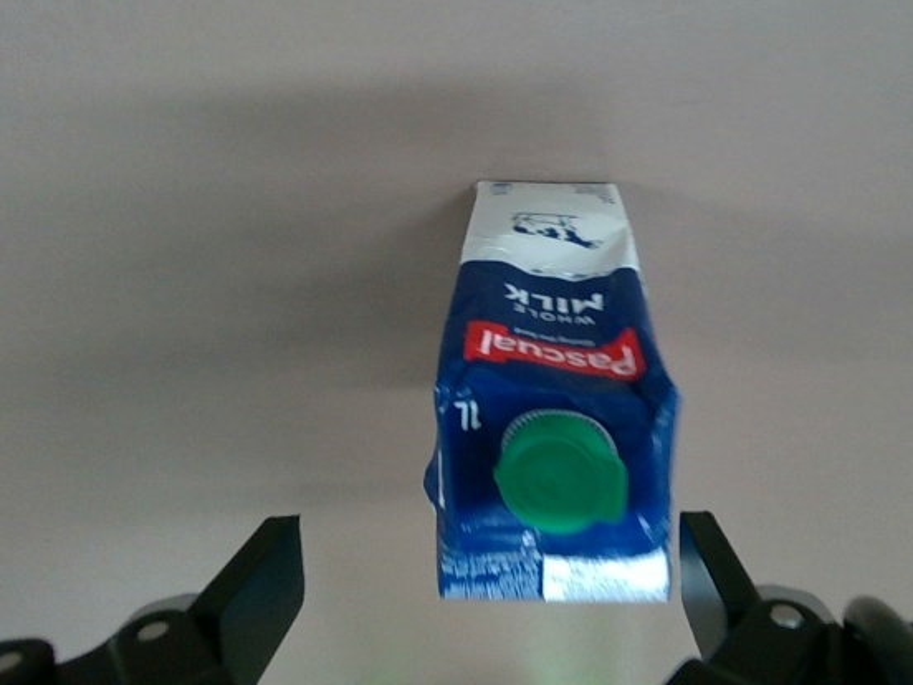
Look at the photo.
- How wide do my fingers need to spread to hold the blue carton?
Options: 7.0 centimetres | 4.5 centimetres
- 7.0 centimetres
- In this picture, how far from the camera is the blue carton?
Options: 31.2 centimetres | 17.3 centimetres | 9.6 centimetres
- 17.3 centimetres
